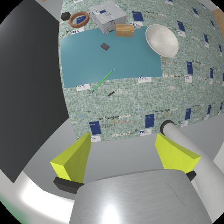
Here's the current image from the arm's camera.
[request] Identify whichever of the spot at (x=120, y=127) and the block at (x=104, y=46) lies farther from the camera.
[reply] the spot at (x=120, y=127)
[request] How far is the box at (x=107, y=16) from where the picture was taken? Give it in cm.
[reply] 19.4 cm
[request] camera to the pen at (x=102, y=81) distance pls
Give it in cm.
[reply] 35.2 cm
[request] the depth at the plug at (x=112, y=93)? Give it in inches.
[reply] 14.5 in
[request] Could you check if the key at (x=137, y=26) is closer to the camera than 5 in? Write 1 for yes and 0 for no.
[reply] 0
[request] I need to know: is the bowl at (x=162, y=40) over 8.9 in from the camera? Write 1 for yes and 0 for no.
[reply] 1
